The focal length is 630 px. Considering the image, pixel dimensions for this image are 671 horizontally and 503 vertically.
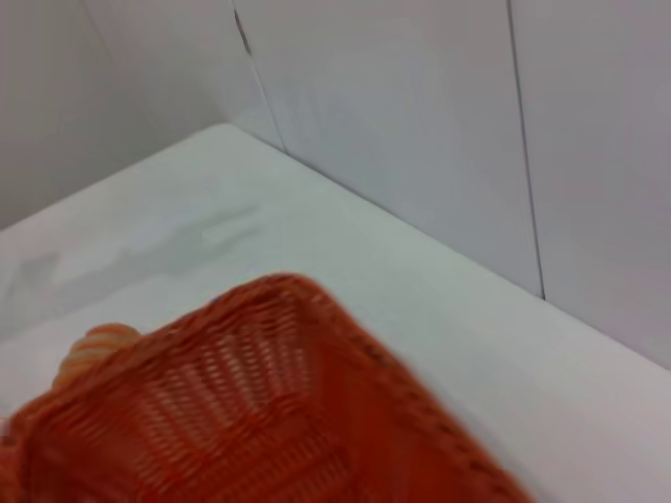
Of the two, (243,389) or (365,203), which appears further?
(365,203)

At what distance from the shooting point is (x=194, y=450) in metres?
0.405

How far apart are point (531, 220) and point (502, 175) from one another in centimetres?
3.4

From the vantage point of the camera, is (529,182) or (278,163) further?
(278,163)

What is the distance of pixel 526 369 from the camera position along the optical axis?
39.7 cm

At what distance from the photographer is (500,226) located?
434mm

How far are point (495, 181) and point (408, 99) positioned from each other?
0.287ft

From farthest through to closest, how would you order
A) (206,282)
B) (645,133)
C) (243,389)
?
(206,282), (243,389), (645,133)

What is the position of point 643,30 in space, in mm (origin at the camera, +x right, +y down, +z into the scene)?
(124, -92, 264)

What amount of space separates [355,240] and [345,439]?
21.3cm

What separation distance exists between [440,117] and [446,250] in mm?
125

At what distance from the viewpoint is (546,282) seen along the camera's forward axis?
1.395 feet

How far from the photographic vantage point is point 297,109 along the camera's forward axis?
630 mm

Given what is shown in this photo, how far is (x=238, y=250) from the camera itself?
0.595 meters

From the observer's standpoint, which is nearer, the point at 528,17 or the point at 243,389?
the point at 528,17

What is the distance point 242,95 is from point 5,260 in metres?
0.323

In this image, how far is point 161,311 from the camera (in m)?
0.550

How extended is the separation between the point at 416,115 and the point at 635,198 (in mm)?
174

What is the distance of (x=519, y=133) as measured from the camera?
14.36 inches

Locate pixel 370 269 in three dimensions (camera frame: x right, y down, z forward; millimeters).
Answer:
(23, 14, 518)

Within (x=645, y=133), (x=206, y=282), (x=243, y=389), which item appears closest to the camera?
(x=645, y=133)

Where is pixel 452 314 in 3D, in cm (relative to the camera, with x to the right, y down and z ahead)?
(7.8, 4.4, 45.1)

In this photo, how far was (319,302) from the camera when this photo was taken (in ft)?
1.352
